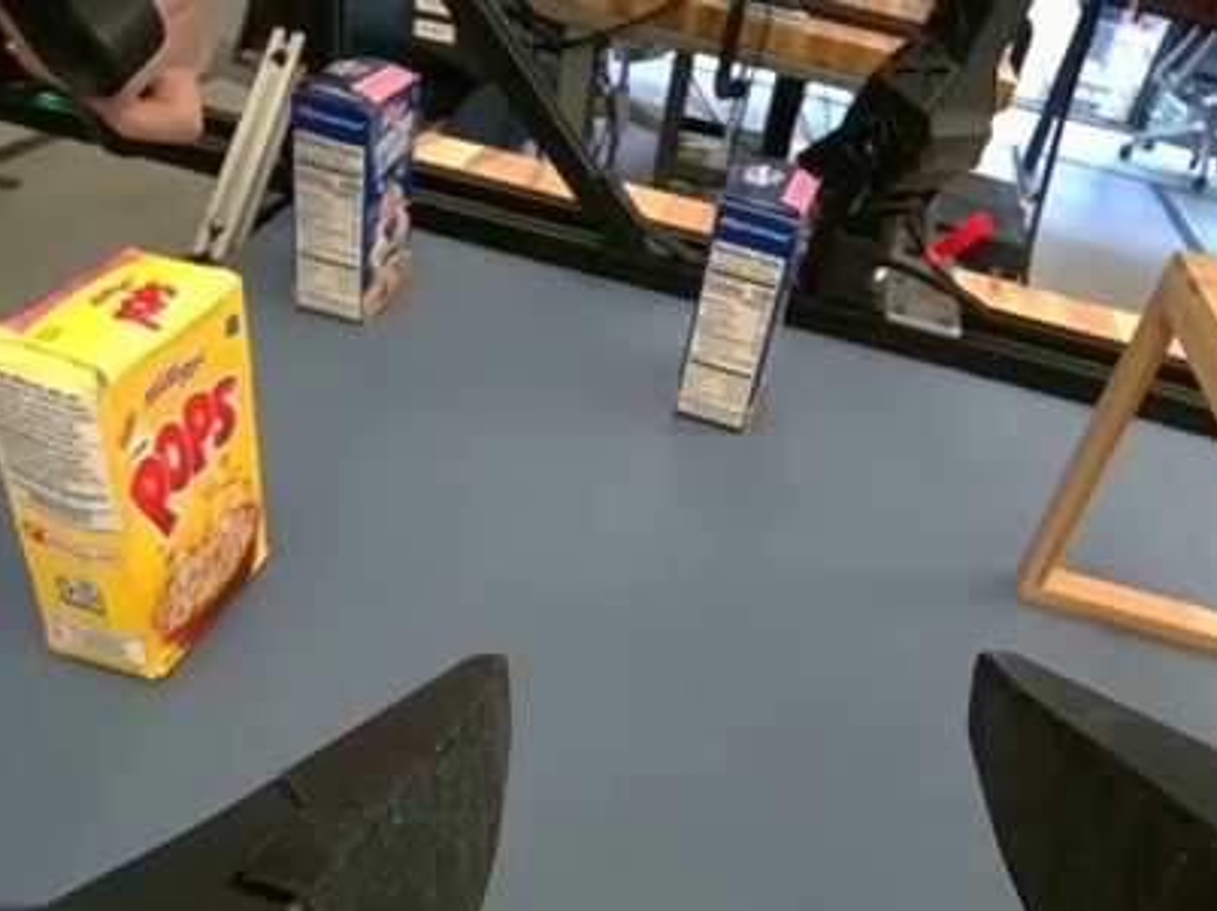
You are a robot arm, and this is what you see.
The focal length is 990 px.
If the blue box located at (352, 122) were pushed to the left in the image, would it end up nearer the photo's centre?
No
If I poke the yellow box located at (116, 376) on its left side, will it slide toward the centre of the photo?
Yes
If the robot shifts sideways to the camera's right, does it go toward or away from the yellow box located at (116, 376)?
Away from
